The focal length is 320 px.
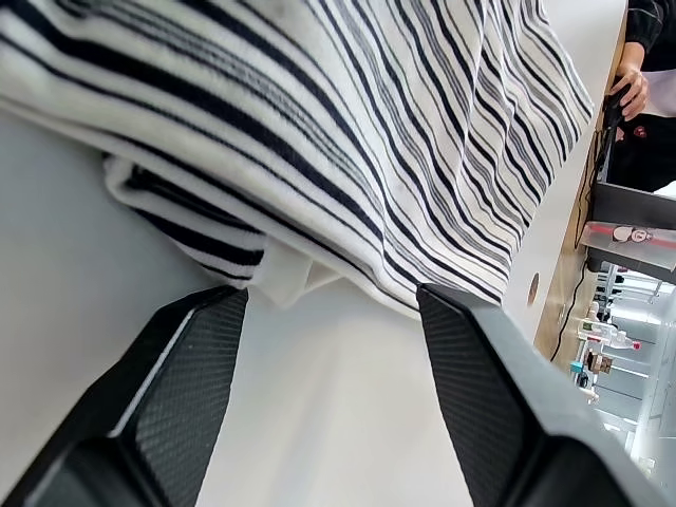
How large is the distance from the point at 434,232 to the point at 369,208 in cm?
7.5

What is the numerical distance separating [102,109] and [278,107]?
0.03 m

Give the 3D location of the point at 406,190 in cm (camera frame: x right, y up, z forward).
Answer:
(2.9, 3.4, 12.9)

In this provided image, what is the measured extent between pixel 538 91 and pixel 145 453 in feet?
0.82

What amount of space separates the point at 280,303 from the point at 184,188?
0.04 m

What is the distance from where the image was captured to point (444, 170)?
143mm

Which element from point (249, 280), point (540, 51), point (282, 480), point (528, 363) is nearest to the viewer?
point (528, 363)

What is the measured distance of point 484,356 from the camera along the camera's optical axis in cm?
6.2

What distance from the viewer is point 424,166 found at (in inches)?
5.24

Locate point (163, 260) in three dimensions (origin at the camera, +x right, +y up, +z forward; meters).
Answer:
(-0.043, 0.003, 0.081)

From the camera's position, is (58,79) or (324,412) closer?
(58,79)

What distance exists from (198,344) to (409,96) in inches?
4.23

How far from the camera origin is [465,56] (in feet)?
0.42

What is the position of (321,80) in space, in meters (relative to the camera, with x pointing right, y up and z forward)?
(-0.003, 0.041, 0.068)

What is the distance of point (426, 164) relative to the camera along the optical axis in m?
0.13

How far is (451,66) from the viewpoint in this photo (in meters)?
0.13

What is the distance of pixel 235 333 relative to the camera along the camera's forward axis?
8.5cm

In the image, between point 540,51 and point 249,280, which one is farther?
point 540,51

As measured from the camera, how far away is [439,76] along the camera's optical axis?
12.4 cm

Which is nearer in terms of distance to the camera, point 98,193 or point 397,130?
point 98,193

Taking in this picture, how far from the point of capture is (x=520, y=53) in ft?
0.57

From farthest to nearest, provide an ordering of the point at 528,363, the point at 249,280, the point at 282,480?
the point at 282,480 > the point at 249,280 > the point at 528,363

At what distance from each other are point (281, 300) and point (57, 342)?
0.171 feet
